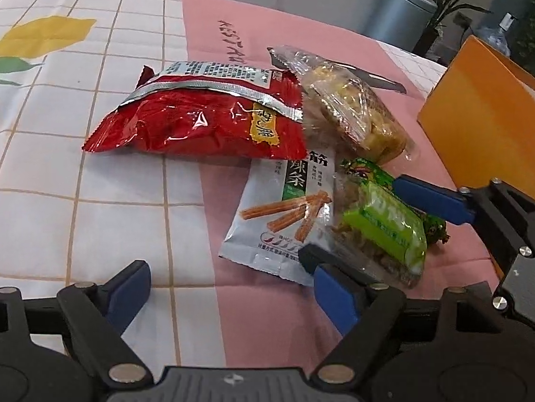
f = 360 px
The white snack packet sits 19.6 cm from the camera.
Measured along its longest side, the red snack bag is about 11.1 cm.
